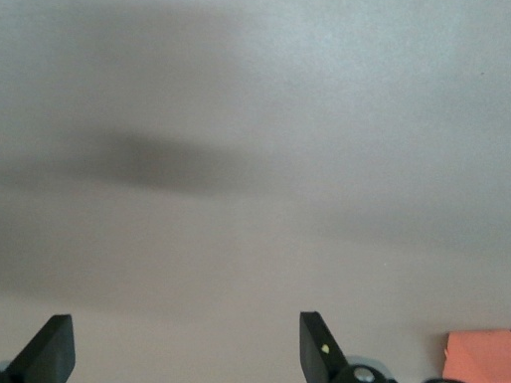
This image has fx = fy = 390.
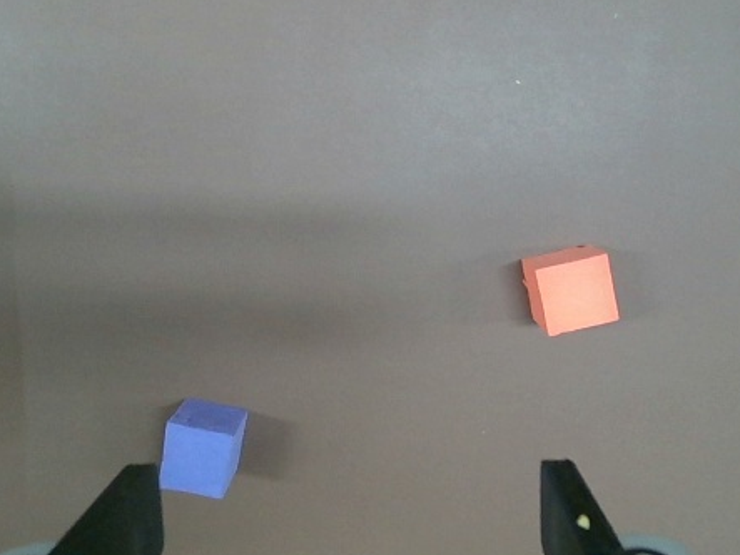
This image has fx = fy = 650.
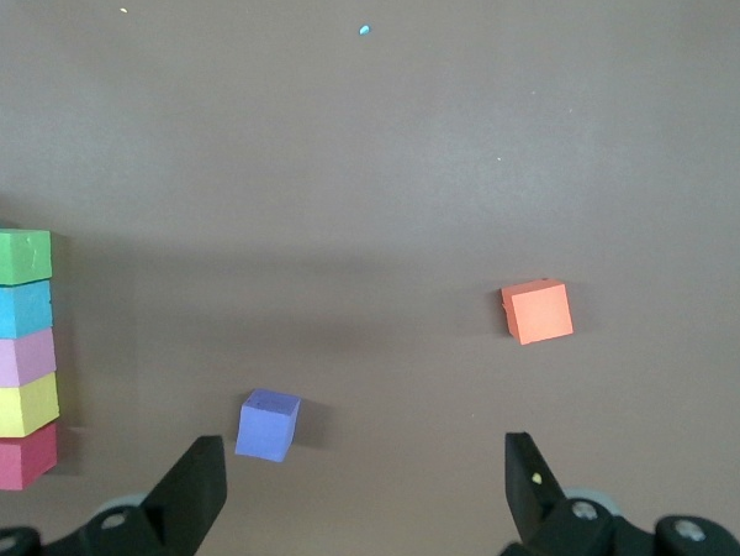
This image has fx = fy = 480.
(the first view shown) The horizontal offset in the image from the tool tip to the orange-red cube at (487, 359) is 23.9 centimeters to the right.
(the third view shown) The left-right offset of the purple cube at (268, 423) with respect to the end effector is 13.9 centimeters to the left.
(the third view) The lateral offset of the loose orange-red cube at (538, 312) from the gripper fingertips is 17.4 centimeters to the right.
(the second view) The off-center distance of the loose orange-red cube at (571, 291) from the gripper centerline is 16.1 centimeters to the right.
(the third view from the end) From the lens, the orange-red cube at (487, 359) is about 31.5 centimeters away.
